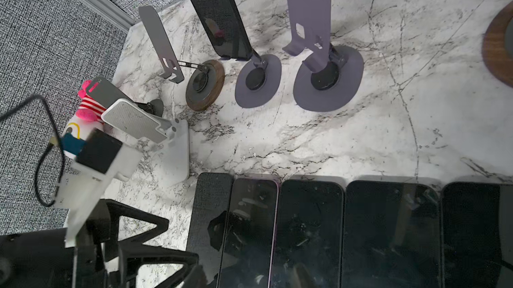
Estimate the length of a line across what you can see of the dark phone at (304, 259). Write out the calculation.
Physical span ≈ 6.9 cm
Opposite edges: (273, 258), (339, 262)
Apparent span = √((339 − 273)² + (262 − 258)²) = 66 px
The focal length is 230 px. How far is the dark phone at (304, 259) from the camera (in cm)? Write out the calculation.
Distance from the camera = focal length × physical span ÷ apparent span = 230 × 6.9 ÷ 66 = 24.0 cm
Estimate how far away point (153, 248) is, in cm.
19.5
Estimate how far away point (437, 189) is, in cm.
19.2
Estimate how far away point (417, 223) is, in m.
0.186
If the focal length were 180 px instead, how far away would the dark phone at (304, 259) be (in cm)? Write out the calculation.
Distance from the camera = focal length × physical span ÷ apparent span = 180 × 6.9 ÷ 66 = 18.8 cm
